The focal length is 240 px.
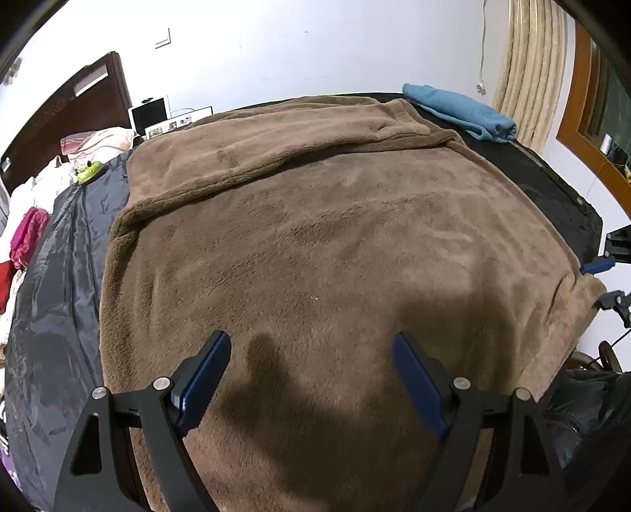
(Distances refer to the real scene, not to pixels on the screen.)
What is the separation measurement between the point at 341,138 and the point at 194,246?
0.671 feet

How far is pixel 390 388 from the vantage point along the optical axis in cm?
12.1

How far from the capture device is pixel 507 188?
24.8 cm

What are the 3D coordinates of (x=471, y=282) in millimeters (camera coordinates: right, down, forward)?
(125, 11, 157)

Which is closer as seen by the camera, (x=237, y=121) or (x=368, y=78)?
(x=237, y=121)

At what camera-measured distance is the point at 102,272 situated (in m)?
0.19

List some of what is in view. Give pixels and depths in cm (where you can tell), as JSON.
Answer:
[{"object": "plush brown fleece blanket", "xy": [316, 244], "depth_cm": 18.5}, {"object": "headboard", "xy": [70, 114]}, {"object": "soft blue knit cloth", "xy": [462, 112], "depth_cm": 39.8}, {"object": "glossy dark nylon bedcover", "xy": [59, 276]}]

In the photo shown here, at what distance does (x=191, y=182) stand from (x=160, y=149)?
10.9cm

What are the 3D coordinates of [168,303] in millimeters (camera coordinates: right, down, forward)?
(-106, 27, 159)

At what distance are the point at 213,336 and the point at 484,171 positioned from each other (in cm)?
39.0

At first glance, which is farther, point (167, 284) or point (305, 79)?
point (305, 79)

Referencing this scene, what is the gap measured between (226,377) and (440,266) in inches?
6.67

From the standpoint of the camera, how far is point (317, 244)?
0.18m

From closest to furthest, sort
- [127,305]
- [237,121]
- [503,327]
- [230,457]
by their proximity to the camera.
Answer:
[230,457], [503,327], [127,305], [237,121]

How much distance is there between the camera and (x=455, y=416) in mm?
55

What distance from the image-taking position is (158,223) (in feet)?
0.70

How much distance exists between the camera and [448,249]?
0.589ft

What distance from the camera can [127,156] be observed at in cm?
38.2
